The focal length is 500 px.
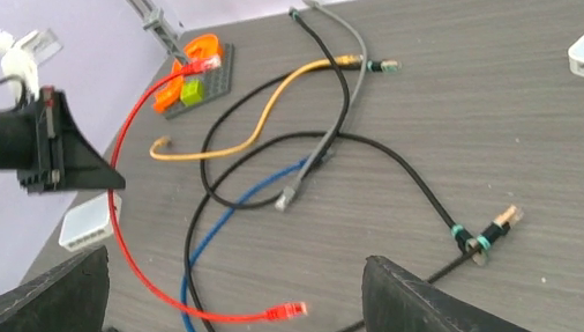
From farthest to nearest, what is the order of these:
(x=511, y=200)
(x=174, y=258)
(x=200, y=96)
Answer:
1. (x=200, y=96)
2. (x=174, y=258)
3. (x=511, y=200)

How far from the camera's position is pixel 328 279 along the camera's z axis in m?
0.52

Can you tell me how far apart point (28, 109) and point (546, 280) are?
485mm

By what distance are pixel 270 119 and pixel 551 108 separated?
1.140ft

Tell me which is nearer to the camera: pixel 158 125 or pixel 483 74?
pixel 483 74

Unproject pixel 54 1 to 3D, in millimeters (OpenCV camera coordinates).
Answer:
(-429, -296, 882)

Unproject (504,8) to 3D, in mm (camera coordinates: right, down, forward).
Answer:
(252, -186, 643)

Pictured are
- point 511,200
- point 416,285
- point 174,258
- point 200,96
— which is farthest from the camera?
point 200,96

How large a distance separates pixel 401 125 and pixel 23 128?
0.41 meters

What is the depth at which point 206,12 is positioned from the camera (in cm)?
98.6

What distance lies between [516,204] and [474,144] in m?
0.09

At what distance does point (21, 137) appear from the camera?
441 mm

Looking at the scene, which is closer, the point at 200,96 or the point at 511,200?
the point at 511,200

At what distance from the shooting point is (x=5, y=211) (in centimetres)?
81.7

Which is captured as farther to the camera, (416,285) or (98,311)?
(98,311)

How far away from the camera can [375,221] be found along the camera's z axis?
536mm

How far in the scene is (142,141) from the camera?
854 millimetres

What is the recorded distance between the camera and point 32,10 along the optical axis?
84.8 centimetres

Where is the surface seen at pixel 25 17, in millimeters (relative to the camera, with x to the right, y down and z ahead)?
(-461, -256, 838)

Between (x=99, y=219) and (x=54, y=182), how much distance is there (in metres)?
0.30

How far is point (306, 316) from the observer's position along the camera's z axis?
50.0 cm

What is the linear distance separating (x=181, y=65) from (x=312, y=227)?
420mm

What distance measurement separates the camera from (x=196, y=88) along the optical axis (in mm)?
816
